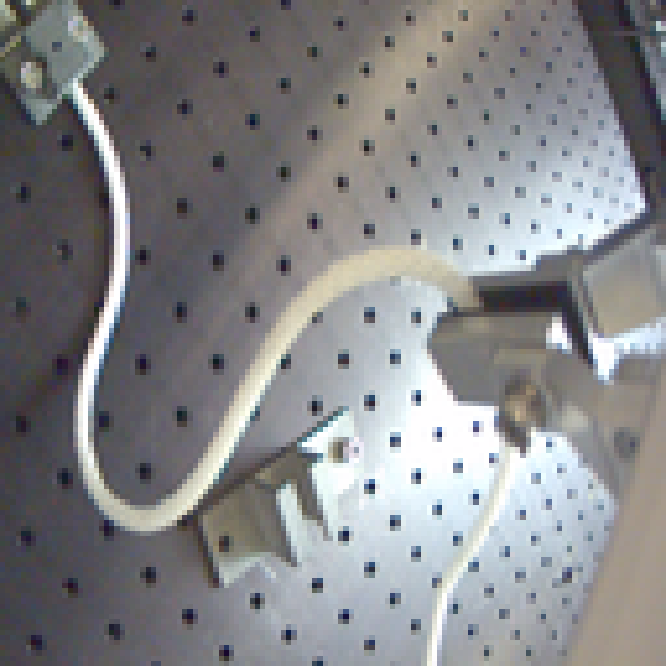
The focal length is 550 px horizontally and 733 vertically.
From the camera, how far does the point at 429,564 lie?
12.69 inches

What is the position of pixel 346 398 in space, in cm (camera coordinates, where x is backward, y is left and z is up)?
(-28.8, -0.4, -2.4)

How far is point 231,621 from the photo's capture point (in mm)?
247

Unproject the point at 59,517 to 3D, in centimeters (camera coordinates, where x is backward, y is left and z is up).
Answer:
(-20.3, 11.5, -5.6)

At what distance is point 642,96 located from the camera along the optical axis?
22.01 inches

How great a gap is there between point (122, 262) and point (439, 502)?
0.705ft

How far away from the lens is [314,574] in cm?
27.5

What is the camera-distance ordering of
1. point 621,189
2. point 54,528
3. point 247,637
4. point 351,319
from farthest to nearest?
point 621,189, point 351,319, point 247,637, point 54,528

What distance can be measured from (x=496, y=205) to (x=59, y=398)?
0.946 feet

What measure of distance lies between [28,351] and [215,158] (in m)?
0.111

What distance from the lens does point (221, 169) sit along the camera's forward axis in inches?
9.98

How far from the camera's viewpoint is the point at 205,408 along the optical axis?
0.243m

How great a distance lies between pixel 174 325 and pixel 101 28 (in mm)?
106

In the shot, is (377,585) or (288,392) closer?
(288,392)

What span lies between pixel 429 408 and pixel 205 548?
14.8cm

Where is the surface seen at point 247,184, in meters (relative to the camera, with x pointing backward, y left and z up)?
(-0.256, 0.043, 0.055)

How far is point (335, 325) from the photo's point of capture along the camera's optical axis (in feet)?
0.934

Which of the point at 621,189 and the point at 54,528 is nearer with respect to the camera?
the point at 54,528

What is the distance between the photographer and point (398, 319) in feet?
1.014

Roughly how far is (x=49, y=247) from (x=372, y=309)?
0.169 meters

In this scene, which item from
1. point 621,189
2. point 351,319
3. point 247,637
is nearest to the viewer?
point 247,637

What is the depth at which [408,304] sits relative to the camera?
1.031ft

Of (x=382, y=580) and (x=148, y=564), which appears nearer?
(x=148, y=564)
